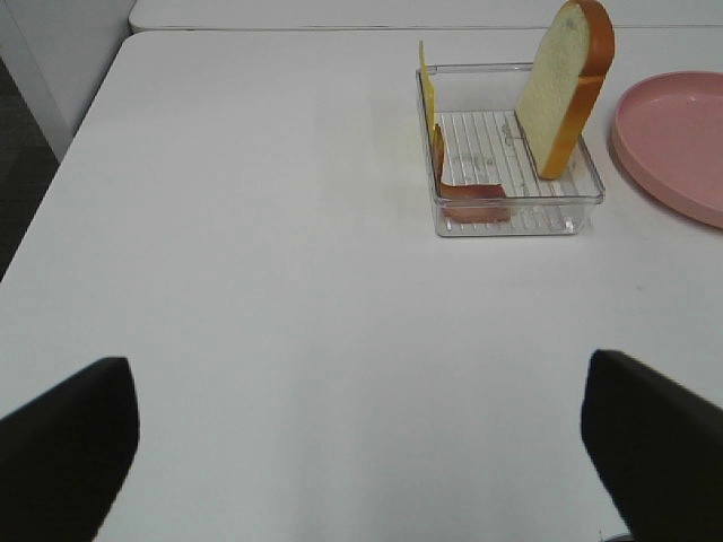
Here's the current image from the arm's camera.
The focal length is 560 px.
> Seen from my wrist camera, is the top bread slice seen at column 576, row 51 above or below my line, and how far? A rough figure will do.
up by 6 centimeters
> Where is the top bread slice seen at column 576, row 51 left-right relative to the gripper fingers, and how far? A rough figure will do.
right by 18 centimeters
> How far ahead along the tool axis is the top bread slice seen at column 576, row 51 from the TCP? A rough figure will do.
37 centimeters
